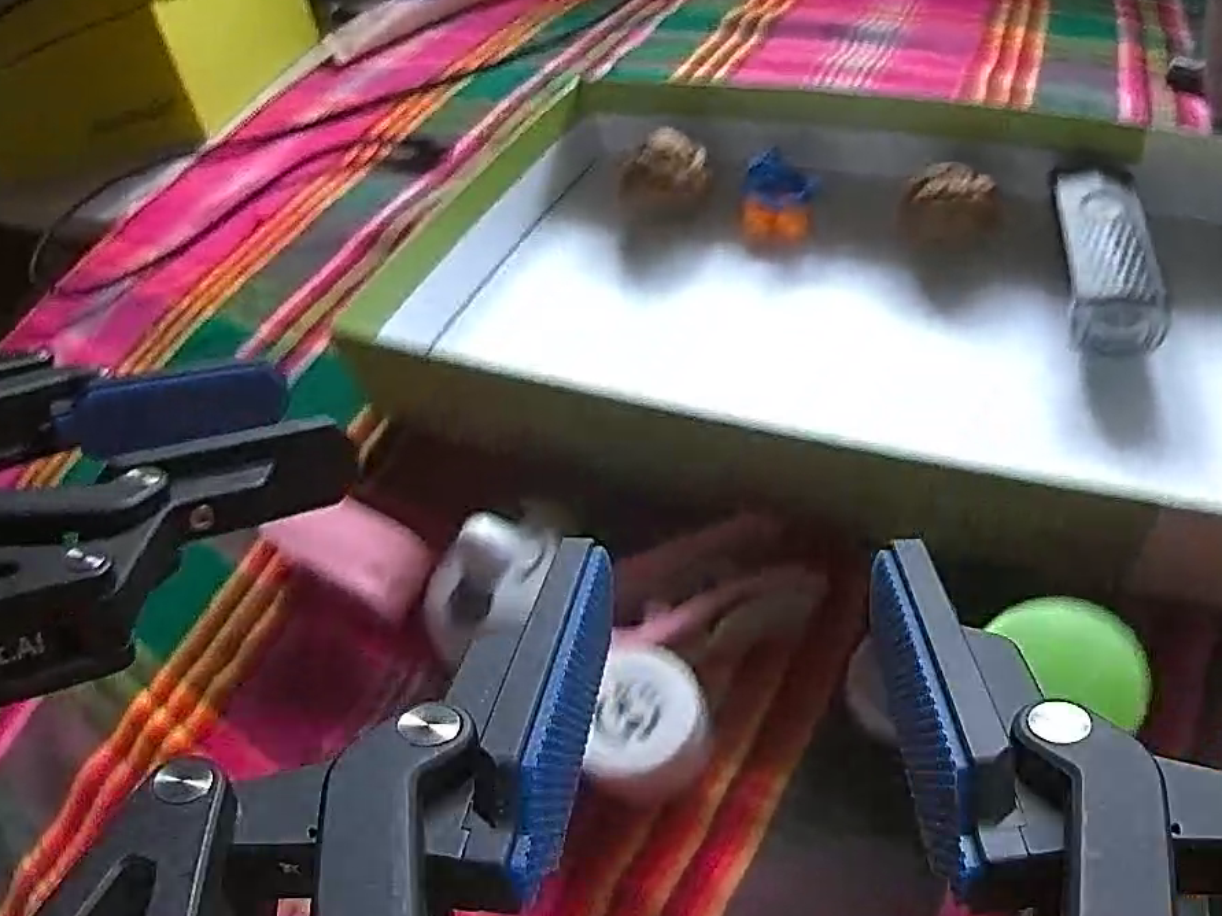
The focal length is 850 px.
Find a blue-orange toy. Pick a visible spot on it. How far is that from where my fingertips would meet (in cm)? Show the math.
Where the fingertips would meet: pixel (738, 584), depth ≈ 12.9 cm
Blue-orange toy: pixel (774, 200), depth ≈ 25.8 cm
Ahead = object depth − fingertip depth = 25.8 − 12.9 = 12.9 cm
Right of the fingertips ≈ 1.2 cm
Down from the fingertips ≈ -8.3 cm
Total distance = √(ahead² + right² + down²) = √(12.9² + 1.2² + (-8.3)²) = 15.4 cm
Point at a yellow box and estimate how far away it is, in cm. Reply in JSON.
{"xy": [133, 59], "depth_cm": 38.4}
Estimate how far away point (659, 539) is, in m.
0.19
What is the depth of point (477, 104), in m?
0.38
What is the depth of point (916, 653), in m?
0.09
